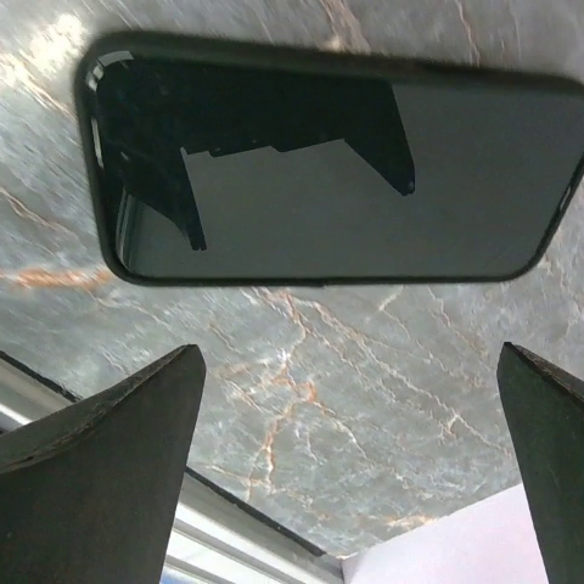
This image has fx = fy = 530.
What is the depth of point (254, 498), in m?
0.288
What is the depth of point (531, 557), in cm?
34.2
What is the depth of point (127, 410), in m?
0.100
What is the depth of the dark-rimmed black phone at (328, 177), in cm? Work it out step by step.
True size ≈ 15.1 cm
Opposite edges: (84, 152), (568, 202)
Size in pixels = √((568 − 84)² + (202 − 152)²) = 487 px
Depth = focal length × true size ÷ size in pixels = 530 × 15.1 ÷ 487 = 16.4 cm
